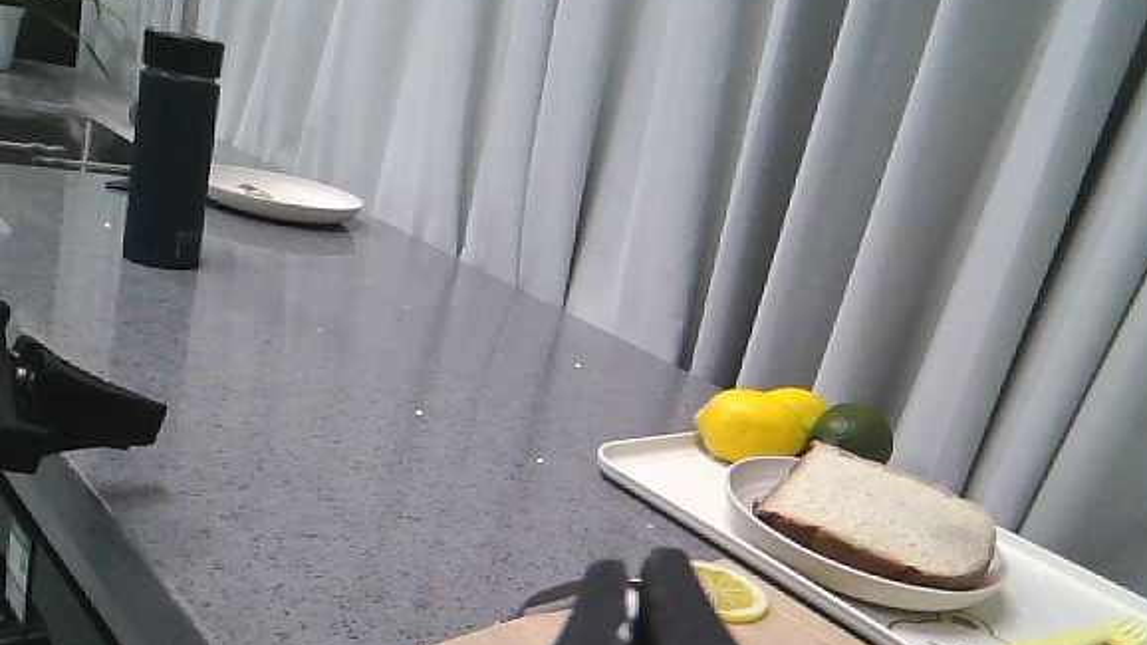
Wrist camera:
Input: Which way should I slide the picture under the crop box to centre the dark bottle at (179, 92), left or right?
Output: right
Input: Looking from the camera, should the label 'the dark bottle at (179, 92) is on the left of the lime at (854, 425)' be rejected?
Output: no
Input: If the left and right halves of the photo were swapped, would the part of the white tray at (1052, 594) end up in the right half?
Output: no
